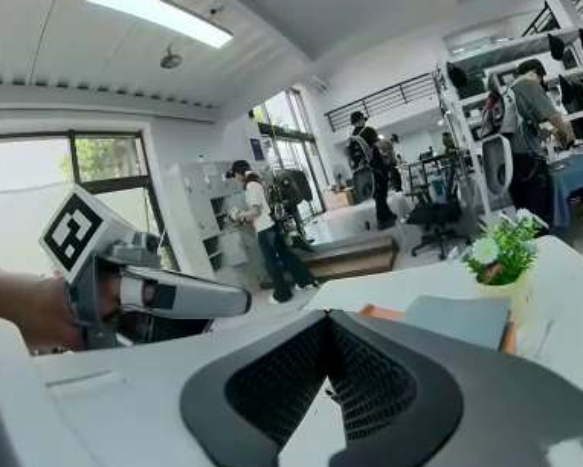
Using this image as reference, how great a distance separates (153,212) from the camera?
2969 millimetres

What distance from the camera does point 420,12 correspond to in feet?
5.62

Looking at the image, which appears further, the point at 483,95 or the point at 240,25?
the point at 240,25

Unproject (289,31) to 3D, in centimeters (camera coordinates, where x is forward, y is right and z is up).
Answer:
(203.7, -11.4, 225.4)

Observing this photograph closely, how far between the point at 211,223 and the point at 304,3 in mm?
2673

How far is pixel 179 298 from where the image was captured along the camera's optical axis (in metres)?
0.18

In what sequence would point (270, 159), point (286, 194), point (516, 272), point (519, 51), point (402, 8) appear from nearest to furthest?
1. point (516, 272)
2. point (519, 51)
3. point (402, 8)
4. point (286, 194)
5. point (270, 159)

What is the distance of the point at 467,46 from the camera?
16.695 feet

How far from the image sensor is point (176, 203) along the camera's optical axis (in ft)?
8.91

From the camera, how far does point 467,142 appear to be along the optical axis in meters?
1.61

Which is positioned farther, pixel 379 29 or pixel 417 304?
pixel 379 29

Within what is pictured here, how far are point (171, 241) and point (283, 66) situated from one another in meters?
2.79

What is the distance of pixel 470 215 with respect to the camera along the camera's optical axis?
219.9cm

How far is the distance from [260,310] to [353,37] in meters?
3.48

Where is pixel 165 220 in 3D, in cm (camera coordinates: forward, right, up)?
(296.9, -167.5, 13.8)

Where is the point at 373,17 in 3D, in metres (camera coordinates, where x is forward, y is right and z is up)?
(1.955, 0.899, 2.610)

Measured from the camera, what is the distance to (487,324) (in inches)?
8.57

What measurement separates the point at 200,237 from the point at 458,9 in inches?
164.69

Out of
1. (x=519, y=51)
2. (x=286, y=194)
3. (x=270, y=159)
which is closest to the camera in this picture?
(x=519, y=51)

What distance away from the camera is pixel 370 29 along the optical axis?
2058 millimetres

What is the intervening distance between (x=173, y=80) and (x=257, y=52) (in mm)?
1101

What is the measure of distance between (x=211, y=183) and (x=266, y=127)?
259.2 cm
